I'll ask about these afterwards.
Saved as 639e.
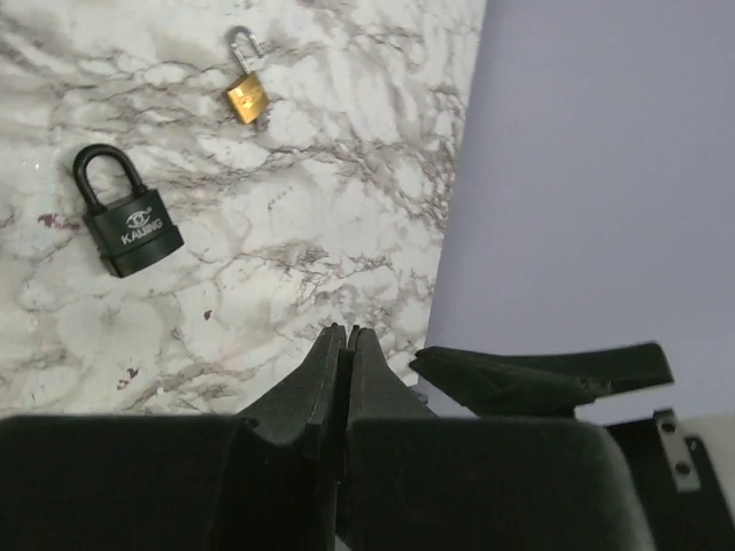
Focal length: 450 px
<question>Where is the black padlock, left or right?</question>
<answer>Left.</answer>
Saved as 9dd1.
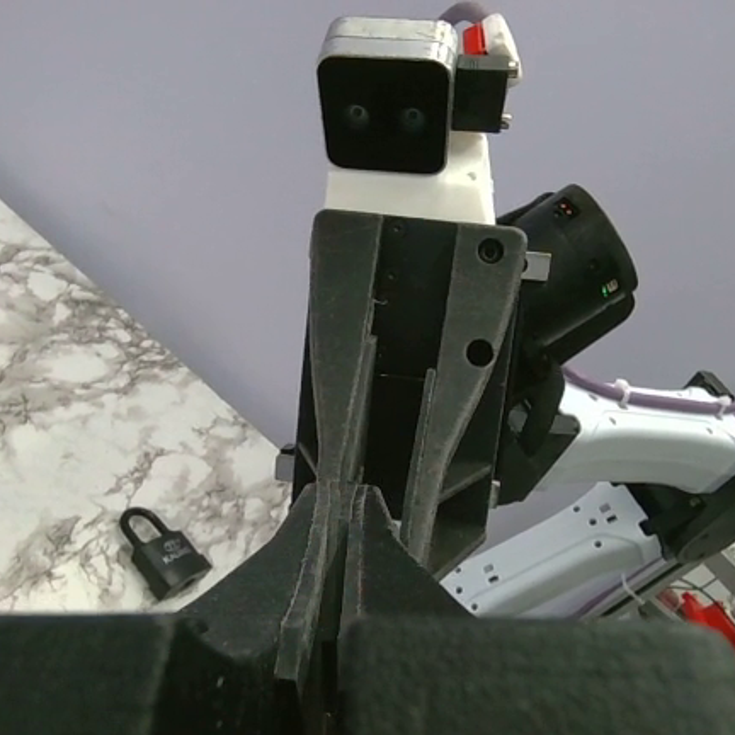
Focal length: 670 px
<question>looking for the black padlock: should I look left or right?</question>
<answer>Left.</answer>
